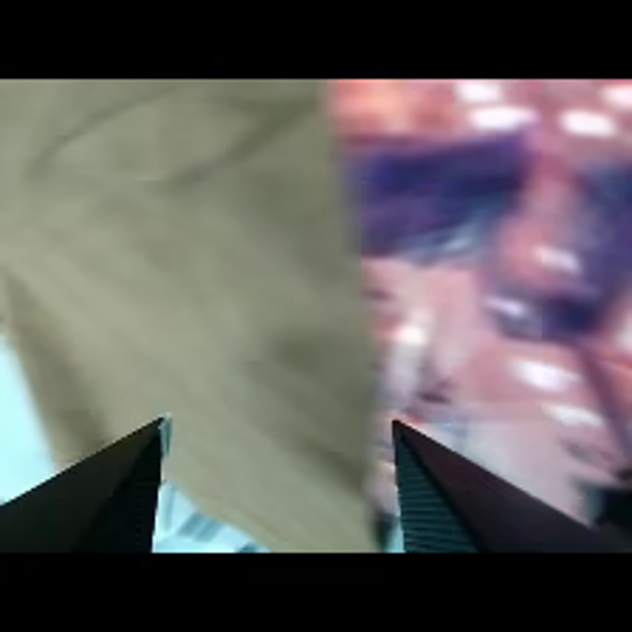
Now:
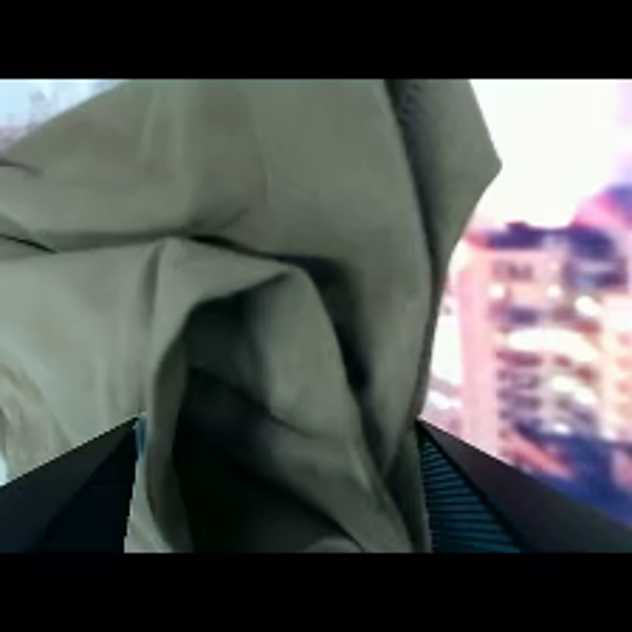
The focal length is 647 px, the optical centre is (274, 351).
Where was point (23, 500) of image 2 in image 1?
on the gripper
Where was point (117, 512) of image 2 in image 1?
on the gripper
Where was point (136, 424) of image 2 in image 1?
on the gripper
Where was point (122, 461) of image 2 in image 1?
on the gripper
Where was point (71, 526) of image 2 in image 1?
on the gripper
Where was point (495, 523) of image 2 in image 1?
on the gripper
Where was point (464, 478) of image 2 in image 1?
on the gripper
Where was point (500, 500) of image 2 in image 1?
on the gripper
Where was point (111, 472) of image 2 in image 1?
on the gripper
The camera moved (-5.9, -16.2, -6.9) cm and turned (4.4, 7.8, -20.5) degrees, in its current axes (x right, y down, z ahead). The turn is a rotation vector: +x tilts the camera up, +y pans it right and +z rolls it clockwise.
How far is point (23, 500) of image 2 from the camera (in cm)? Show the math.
Same point in image 1: it moves with the camera, so can't triangulate
Estimated depth ≈ 13.8 cm
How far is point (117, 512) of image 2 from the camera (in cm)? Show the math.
Same point in image 1: it moves with the camera, so can't triangulate
Estimated depth ≈ 17.4 cm
